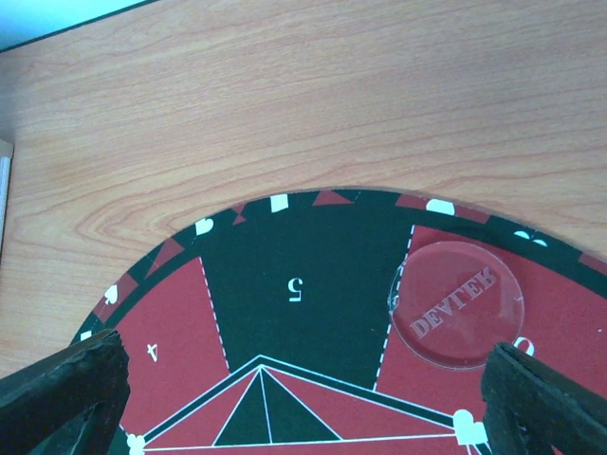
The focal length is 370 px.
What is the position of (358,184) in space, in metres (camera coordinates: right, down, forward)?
(0.032, -0.024, 0.214)

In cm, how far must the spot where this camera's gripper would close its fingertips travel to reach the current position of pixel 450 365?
11.1

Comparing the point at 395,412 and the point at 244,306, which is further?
the point at 244,306

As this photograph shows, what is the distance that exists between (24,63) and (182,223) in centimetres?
29.6

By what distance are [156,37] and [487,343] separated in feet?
1.077

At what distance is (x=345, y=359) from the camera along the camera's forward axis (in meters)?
0.198

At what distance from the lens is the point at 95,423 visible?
0.083 meters

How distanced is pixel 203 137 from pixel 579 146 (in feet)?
0.737

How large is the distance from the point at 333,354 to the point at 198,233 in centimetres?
12.0

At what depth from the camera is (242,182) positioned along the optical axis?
247mm

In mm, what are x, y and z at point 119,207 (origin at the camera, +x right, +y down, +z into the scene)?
(-145, -15, 292)

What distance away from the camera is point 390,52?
220 millimetres

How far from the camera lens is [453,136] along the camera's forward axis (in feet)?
0.646

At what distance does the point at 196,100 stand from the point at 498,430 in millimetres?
269

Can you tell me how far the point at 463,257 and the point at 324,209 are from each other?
80 millimetres

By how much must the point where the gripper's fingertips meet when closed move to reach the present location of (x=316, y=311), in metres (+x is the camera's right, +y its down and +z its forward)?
(0.006, 0.016, 0.113)

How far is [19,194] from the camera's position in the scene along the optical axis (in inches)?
13.77

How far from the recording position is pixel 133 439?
0.805 feet

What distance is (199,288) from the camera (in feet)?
0.801

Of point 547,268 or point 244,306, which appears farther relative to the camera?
point 244,306

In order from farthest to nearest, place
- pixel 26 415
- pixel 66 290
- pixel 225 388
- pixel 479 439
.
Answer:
pixel 66 290 > pixel 225 388 > pixel 479 439 > pixel 26 415

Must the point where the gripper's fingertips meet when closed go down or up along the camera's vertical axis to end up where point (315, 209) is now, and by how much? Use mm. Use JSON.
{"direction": "up", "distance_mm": 42}

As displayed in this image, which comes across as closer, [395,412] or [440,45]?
[395,412]

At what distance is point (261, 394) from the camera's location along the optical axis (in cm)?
21.4

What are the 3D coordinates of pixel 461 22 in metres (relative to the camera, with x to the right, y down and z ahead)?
(0.089, -0.114, 0.205)

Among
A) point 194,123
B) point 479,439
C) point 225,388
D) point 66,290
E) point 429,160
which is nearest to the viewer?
point 479,439

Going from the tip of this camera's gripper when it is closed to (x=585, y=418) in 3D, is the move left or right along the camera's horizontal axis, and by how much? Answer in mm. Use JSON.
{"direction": "right", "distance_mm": 46}
